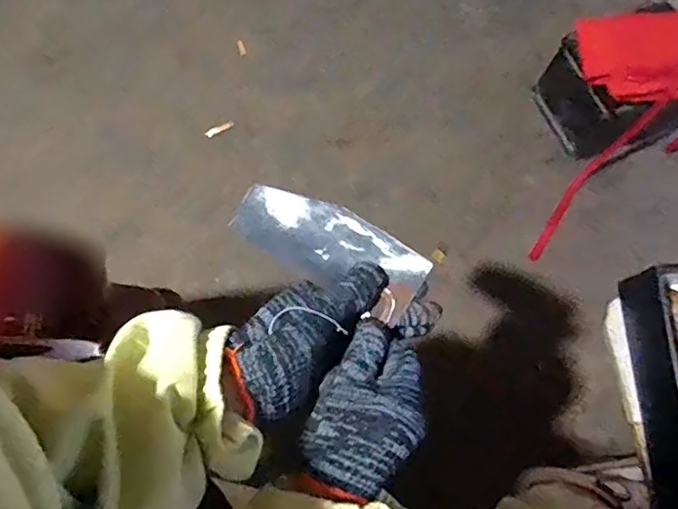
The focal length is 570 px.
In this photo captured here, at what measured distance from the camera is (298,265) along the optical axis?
413 millimetres

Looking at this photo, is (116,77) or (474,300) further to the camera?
(116,77)

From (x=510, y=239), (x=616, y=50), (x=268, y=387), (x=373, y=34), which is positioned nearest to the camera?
(x=268, y=387)

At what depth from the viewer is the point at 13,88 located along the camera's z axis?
1.08m

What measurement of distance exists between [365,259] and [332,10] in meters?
0.83

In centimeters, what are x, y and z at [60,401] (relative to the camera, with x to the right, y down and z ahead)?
(-16.0, 8.4, 32.7)

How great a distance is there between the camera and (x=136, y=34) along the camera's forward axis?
109.4cm

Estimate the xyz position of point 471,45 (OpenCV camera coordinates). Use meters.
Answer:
(0.255, -0.400, 1.093)

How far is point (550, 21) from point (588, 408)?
711 millimetres

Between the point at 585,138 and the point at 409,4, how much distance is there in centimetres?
43.5

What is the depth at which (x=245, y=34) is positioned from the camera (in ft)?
3.52

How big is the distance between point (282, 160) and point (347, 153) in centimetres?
11.8

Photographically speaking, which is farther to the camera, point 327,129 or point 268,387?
point 327,129

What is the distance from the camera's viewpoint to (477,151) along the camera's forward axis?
1.01m

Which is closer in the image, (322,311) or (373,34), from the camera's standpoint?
(322,311)

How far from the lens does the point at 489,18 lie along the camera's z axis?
1113mm

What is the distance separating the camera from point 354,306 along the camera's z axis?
1.275 feet

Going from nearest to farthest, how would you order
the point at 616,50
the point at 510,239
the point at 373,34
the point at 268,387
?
the point at 268,387 < the point at 616,50 < the point at 510,239 < the point at 373,34

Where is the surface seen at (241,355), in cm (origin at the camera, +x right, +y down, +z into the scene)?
(-6.0, 6.2, 35.0)

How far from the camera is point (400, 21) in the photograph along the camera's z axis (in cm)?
110.0

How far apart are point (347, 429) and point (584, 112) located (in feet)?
2.60

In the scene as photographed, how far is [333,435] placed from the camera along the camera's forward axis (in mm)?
362

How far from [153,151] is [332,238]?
68.5cm
